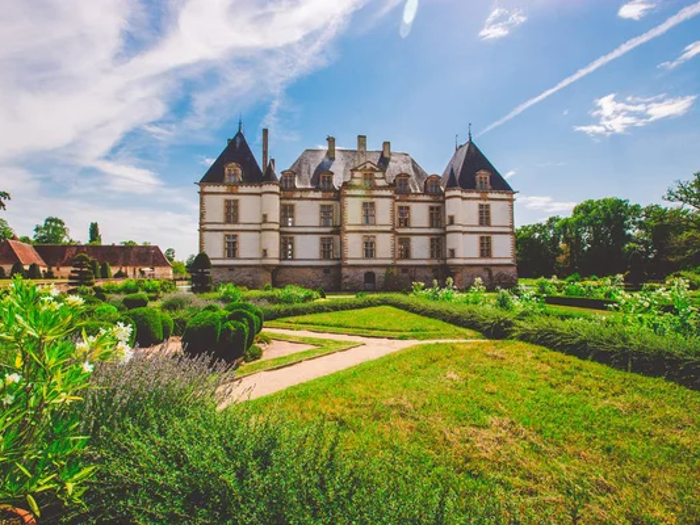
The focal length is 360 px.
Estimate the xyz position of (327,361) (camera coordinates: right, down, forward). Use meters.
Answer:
(-0.53, 2.34, 8.39)

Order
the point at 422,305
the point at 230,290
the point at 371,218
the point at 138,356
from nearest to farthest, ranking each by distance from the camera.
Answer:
the point at 138,356 → the point at 422,305 → the point at 230,290 → the point at 371,218

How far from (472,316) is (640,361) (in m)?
5.38

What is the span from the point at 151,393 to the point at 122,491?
111cm

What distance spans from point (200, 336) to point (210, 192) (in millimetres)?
20497

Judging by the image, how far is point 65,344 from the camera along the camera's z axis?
204cm

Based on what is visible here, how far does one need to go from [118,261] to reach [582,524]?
5653 centimetres

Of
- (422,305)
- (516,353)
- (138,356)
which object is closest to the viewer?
(138,356)

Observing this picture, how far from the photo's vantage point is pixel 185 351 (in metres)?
7.99

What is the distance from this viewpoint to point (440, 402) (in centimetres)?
554

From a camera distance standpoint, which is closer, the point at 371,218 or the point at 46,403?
the point at 46,403

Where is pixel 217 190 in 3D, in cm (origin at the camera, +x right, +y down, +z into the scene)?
(-975, -525, 2596)

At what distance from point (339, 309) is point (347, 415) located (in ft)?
39.1

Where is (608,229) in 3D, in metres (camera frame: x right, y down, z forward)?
(39.67, -5.14, 55.35)

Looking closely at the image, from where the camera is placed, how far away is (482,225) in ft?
96.1

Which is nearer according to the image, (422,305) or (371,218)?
(422,305)

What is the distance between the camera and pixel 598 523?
3.02m

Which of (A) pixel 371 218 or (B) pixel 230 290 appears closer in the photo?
(B) pixel 230 290

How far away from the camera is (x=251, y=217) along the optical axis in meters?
26.3

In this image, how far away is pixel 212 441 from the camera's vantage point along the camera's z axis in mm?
2868

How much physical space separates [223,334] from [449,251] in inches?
929

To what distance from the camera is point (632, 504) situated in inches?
127

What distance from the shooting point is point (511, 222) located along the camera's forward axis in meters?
29.6
